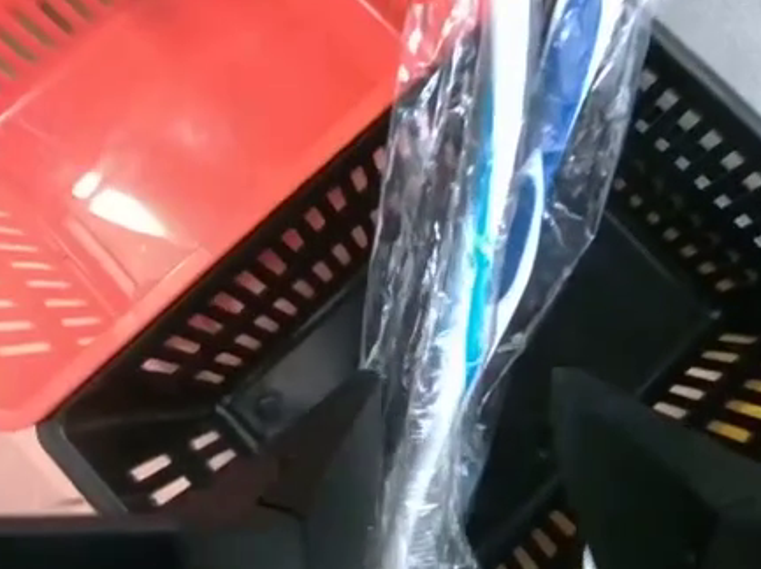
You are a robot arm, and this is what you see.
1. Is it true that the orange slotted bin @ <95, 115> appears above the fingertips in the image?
Yes.
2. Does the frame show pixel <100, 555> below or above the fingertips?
In the frame, pixel <100, 555> is below the fingertips.
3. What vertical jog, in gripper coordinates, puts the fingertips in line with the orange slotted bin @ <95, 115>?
The gripper should go 45 millimetres up.
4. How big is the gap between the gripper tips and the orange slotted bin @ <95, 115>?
146 millimetres away.
